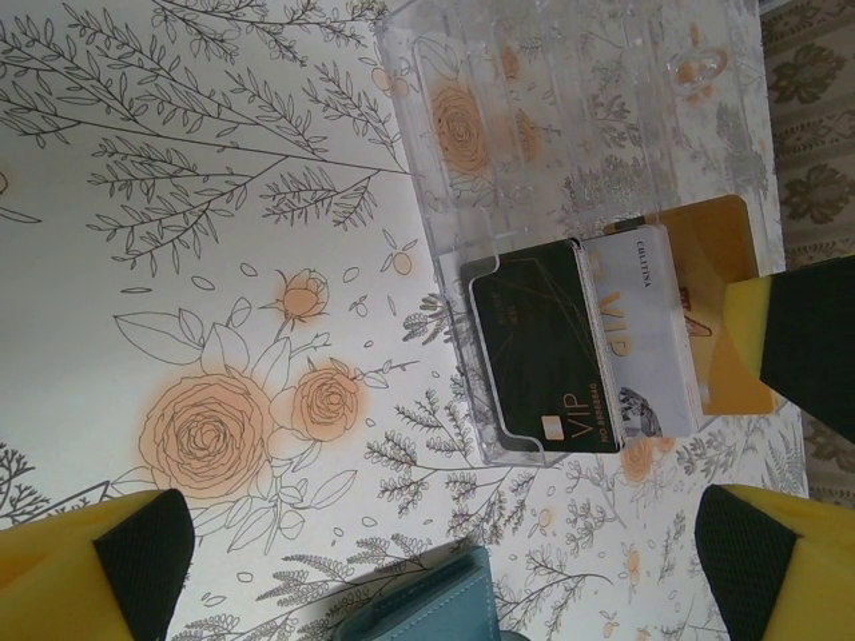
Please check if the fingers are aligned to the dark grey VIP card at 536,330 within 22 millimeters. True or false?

false

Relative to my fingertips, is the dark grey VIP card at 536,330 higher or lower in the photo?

higher

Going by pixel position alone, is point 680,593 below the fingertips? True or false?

true

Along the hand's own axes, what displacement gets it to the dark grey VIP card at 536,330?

right by 41 millimeters, down by 26 millimeters and forward by 124 millimeters

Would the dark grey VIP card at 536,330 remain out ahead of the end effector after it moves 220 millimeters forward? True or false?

false

